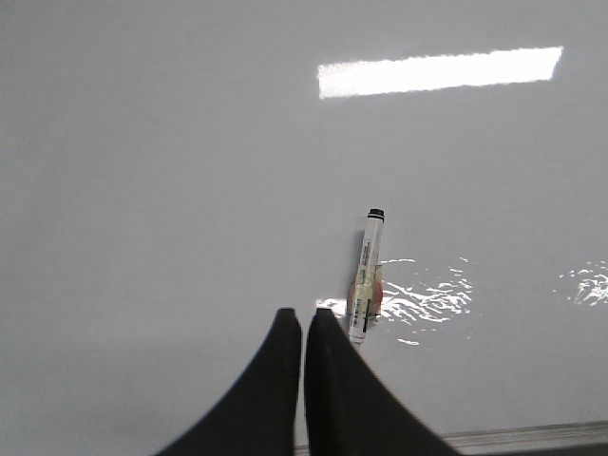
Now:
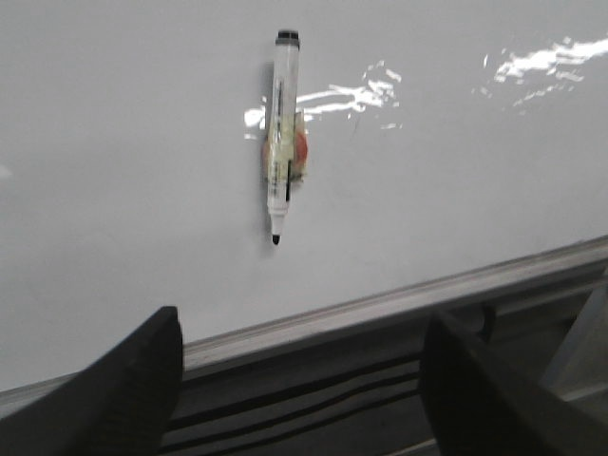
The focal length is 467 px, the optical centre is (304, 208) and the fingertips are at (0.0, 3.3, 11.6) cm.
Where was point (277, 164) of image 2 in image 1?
[359, 300]
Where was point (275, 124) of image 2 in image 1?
[361, 271]
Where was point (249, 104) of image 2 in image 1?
[343, 258]
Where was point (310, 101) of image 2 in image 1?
[391, 265]
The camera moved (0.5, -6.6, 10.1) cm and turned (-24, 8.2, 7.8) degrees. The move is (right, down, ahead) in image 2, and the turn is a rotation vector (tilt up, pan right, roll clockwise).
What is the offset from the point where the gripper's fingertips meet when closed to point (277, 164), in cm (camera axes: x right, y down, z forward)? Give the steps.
Match in image 1: (359, 300)
Lens distortion: small
With the camera's turn undone = (359, 300) rotated by (24, -8.2, -7.8) degrees = (290, 98)
Disparity in y = 98 − 164 = -66 px
Pixels from centre = 98 − 208 = -110 px
Depth = (focal length × move down − pixels from centre × move ahead) / disparity = (467 × (-6.6) − (-110) × 10.1) / (-66) = (-3082.2 − (-1111)) / (-66) = -1971.2 / (-66) = 29.9 cm
Right of the camera = (x − centre x) × depth / focal length = (277 − 304) × 29.9 / 467 = -1.7 cm
Down from the camera = (y − centre y) × depth / focal length = (164 − 208) × 29.9 / 467 = -2.8 cm
From the fingertips = (right, down, depth) − fingertips = (-1.7, -2.8, 29.9) − (0.0, 3.3, 11.6) = (-1.7, -6.1, 18.3) cm
Between the fingers? no
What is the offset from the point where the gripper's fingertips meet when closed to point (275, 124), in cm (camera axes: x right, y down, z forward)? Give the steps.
Match in image 1: (361, 271)
Lens distortion: small
With the camera's turn undone = (361, 271) rotated by (24, -8.2, -7.8) degrees = (288, 68)
Disparity in y = 68 − 124 = -56 px
Pixels from centre = 68 − 208 = -140 px
Depth = (focal length × move down − pixels from centre × move ahead) / disparity = (467 × (-6.6) − (-140) × 10.1) / (-56) = (-3082.2 − (-1414)) / (-56) = -1668.2 / (-56) = 29.8 cm
Right of the camera = (x − centre x) × depth / focal length = (275 − 304) × 29.8 / 467 = -1.9 cm
Down from the camera = (y − centre y) × depth / focal length = (124 − 208) × 29.8 / 467 = -5.4 cm
From the fingertips = (right, down, depth) − fingertips = (-1.9, -5.4, 29.8) − (0.0, 3.3, 11.6) = (-1.9, -8.7, 18.2) cm
Between the fingers? no
